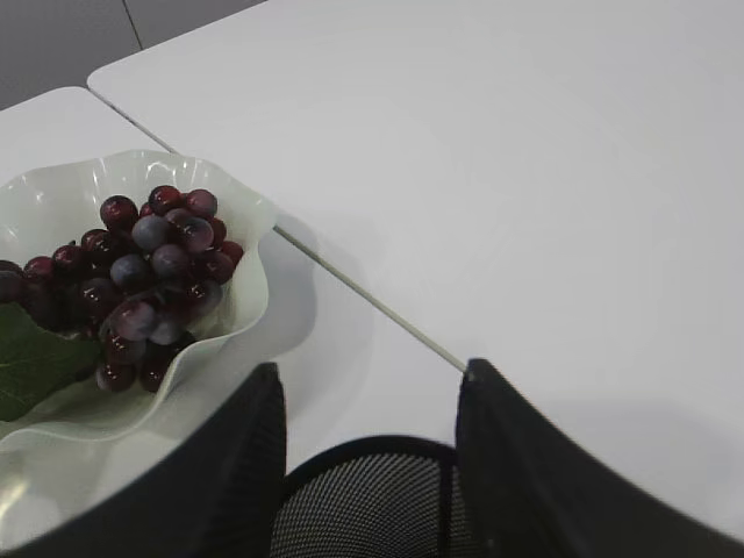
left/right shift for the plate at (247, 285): left by 62 mm
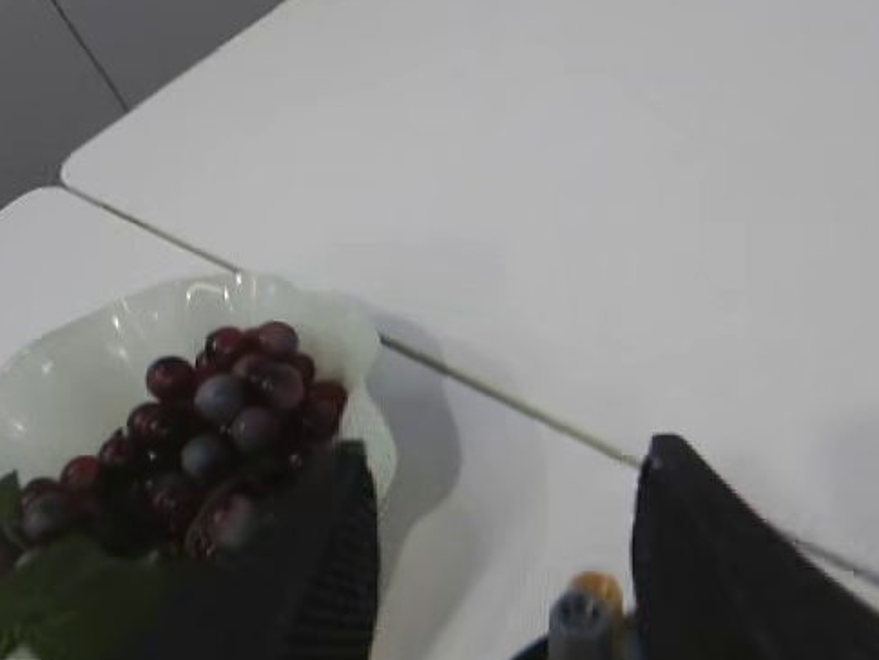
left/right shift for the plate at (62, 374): left by 203 mm
